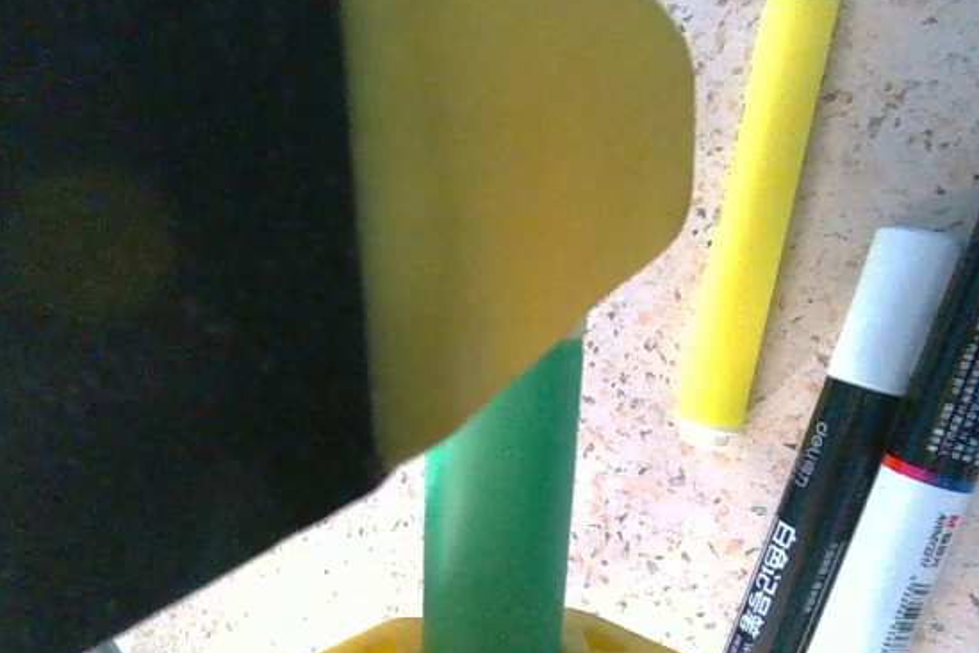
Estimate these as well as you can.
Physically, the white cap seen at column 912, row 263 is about 3 centimetres in length.
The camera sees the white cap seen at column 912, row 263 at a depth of 13 centimetres.
